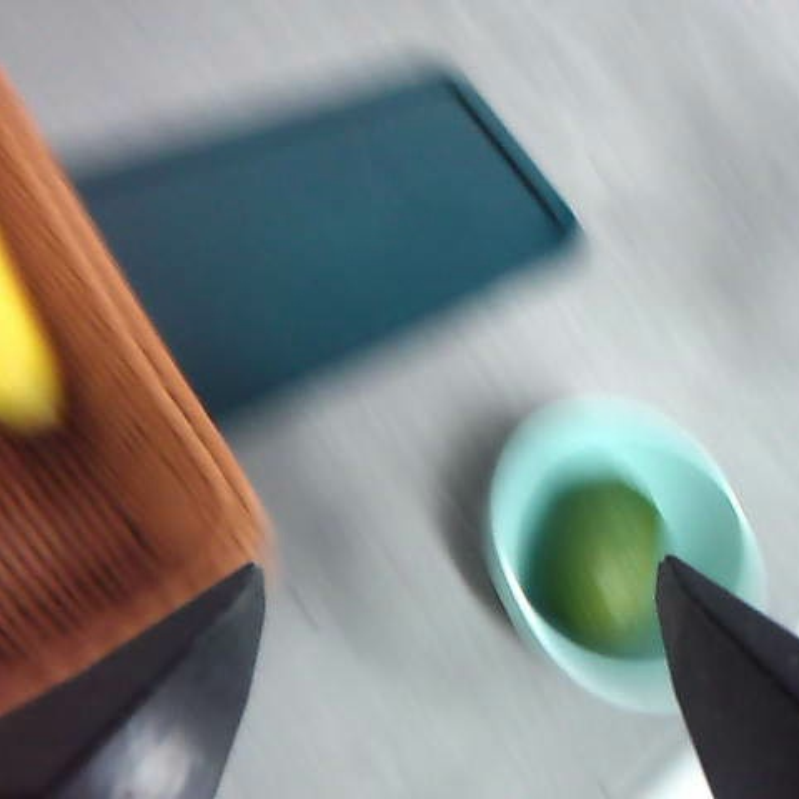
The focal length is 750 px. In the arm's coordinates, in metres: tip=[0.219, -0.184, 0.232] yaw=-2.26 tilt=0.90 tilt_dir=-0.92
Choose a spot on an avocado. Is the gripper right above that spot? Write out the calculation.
Avocado: at (598, 560)
Spot straight below the gripper: (317, 726)
Offset right in the image ≈ 0.105 m
Offset up in the image ≈ 0.062 m
Image right, in the arm's axes = (cos(yaw), sin(yaw)) = (cos(-2.26), sin(-2.26)) = (-0.636, -0.772)
Image up, in the arm's axes = (-sin(yaw), cos(yaw)) = (0.772, -0.636)
Move = offset right × image right + offset up × image up = 0.105 × (-0.636, -0.772) + 0.062 × (0.772, -0.636) = (-0.019, -0.120) m
Goal = tip + move = (0.219, -0.184) + (-0.019, -0.120) = (0.200, -0.304) m
Distance to move = √((-0.019)² + (-0.120)²) = 0.121 m
Lined up (within 0.02 m)? 0.121 ≥ 0.02, so no
